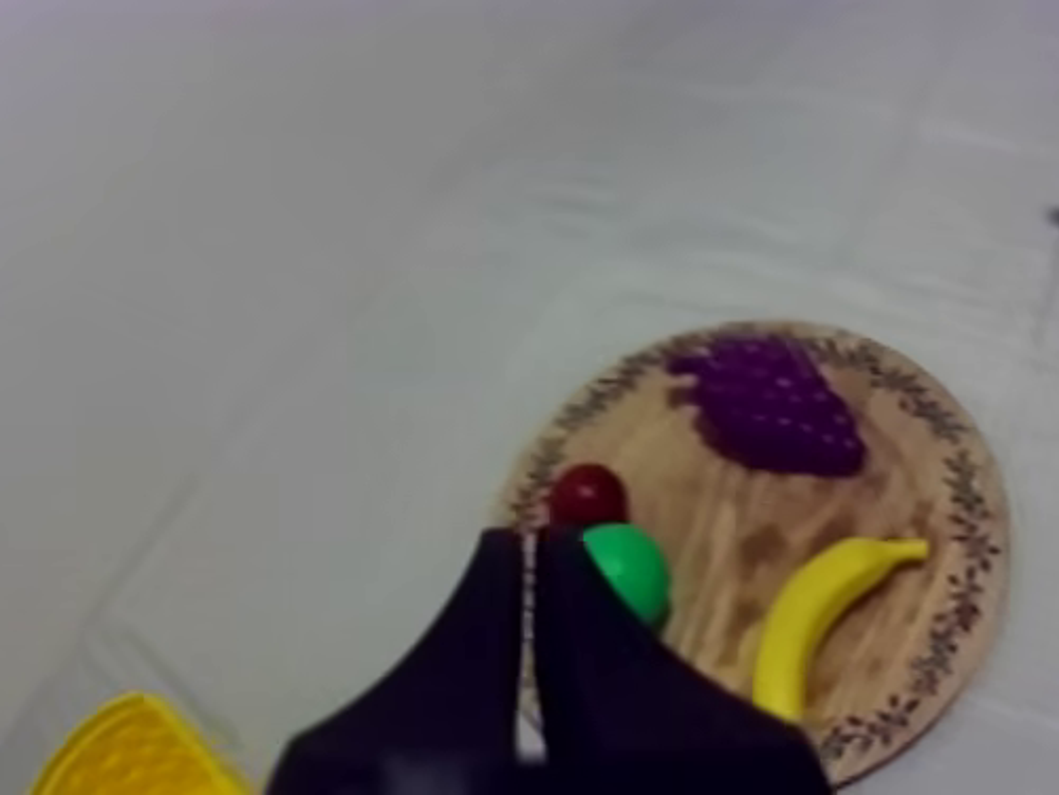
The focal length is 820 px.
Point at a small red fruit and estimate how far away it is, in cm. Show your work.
Pixel: (586, 500)
Endpoints: (549, 499), (625, 492)
Size in the image = √((625 - 549)² + (499 - 492)²) = 76 px
True size ≈ 4.9 cm
Depth = focal length × true size / size in the image = 820 × 4.9 / 76 = 52.9 cm
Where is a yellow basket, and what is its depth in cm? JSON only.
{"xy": [134, 751], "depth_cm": 44.0}
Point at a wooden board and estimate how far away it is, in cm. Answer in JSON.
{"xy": [740, 523], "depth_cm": 49.9}
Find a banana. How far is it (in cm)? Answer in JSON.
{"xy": [852, 563], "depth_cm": 42.3}
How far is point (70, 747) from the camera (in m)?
0.427
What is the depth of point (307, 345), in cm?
75.5
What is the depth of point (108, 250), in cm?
58.1
